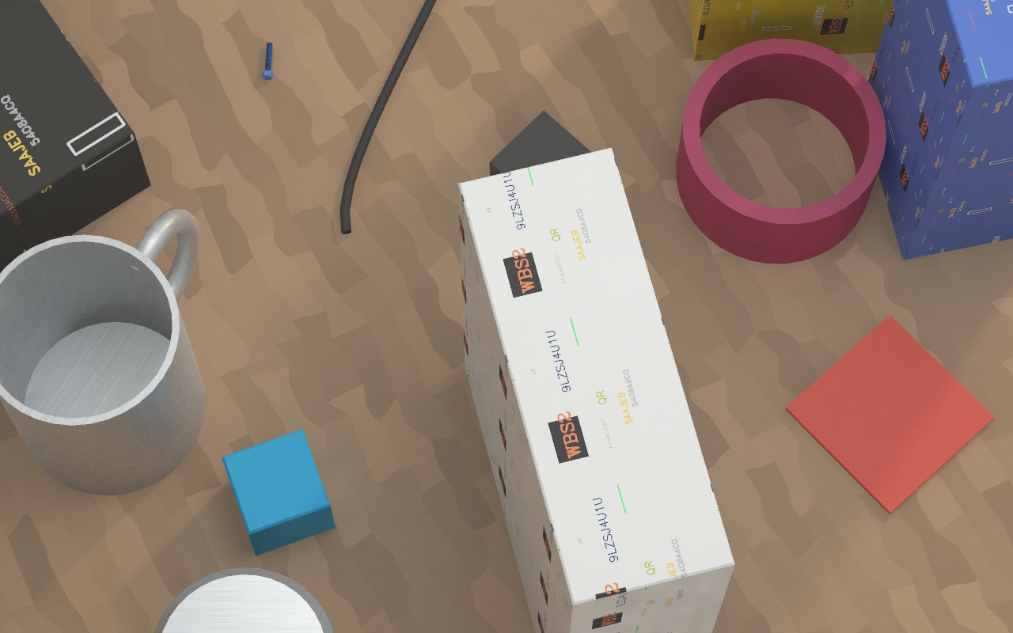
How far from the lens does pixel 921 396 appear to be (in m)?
1.164

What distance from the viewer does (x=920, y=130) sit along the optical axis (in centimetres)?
111.0

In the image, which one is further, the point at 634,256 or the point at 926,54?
the point at 926,54

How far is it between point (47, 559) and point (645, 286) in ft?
1.093

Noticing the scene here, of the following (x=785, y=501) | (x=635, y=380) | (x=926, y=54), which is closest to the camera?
(x=635, y=380)

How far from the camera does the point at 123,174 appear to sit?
1.173 m

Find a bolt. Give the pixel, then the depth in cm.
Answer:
(267, 70), 121.7 cm

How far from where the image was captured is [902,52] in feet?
3.655

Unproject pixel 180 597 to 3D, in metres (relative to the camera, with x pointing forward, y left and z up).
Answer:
(1.023, 0.128, -0.111)

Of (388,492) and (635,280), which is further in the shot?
(388,492)

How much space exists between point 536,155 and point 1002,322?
22.5cm

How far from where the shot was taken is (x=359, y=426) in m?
1.161

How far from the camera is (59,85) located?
1152 mm

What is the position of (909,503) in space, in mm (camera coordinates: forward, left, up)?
(1150, -179, -83)

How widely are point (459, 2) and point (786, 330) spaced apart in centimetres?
22.3

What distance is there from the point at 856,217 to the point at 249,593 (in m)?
0.342

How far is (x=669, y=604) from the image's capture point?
37.57 inches

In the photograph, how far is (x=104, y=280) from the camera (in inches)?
44.26
